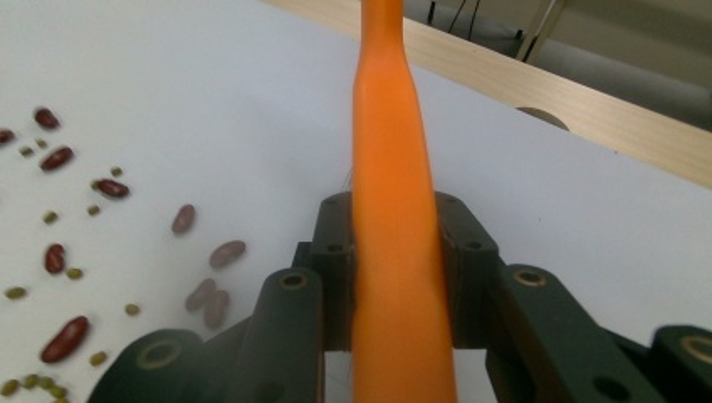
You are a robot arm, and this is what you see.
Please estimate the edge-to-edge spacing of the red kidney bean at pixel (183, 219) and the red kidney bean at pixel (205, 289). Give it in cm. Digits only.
2.9
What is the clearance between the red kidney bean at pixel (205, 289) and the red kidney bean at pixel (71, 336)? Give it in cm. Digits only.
3.4
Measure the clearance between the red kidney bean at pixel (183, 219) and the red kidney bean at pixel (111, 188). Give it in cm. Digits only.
2.9
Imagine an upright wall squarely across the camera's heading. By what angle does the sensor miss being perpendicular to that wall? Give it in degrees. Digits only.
38
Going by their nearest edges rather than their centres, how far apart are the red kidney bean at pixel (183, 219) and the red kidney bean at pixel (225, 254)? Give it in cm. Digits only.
1.9
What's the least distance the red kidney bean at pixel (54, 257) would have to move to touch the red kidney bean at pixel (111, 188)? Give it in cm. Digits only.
2.9
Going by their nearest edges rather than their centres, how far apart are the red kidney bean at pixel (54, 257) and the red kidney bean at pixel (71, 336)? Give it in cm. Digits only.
2.7
